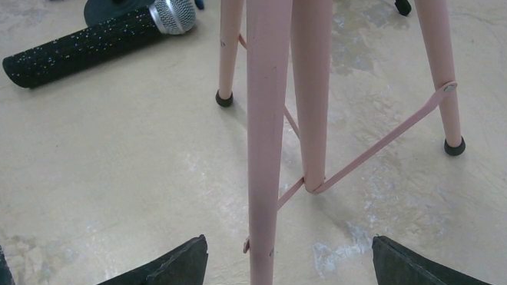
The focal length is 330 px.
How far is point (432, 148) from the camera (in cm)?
35.1
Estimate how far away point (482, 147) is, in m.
0.348
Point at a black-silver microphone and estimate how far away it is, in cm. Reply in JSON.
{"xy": [86, 48], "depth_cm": 40.2}
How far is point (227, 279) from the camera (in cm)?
30.7
